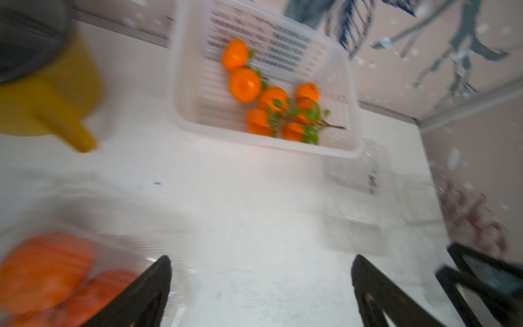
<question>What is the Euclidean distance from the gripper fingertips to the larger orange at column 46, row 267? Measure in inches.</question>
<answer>9.2</answer>
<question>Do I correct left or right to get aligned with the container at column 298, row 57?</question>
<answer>right</answer>
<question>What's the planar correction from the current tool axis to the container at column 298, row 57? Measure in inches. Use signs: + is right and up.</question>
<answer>3.6, 3.7</answer>
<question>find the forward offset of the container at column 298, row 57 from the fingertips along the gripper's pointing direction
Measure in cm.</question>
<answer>42.7</answer>
